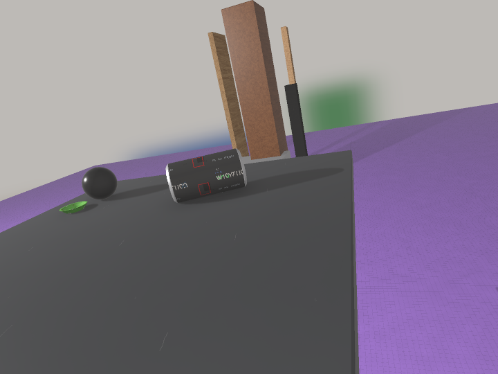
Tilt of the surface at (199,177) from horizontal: 79 degrees
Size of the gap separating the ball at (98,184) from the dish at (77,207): 1 cm
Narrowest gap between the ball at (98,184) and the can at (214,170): 17 cm
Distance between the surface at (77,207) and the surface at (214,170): 29 cm
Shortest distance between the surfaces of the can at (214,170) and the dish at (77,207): 19 cm
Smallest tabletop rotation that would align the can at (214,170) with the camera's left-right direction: 10 degrees
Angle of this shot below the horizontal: 16 degrees
